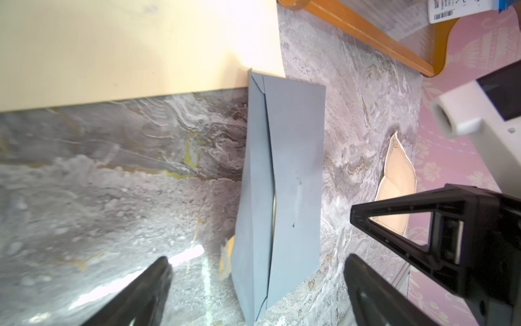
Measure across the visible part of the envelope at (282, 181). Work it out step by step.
Physical span ~ 22.4 cm
Opposite edges: (271, 306), (292, 80)
Apparent span = sqrt((292 - 271)**2 + (306 - 80)**2) = 227 px
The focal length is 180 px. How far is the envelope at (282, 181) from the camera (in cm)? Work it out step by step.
Depth = focal length * physical span / apparent span = 180 * 22.4 / 227 = 17.8 cm
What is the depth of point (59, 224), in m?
0.092
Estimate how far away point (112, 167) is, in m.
0.103
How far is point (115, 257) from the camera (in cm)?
10.8
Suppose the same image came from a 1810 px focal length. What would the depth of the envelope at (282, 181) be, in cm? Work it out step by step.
Depth = focal length * physical span / apparent span = 1810 * 22.4 / 227 = 178.6 cm
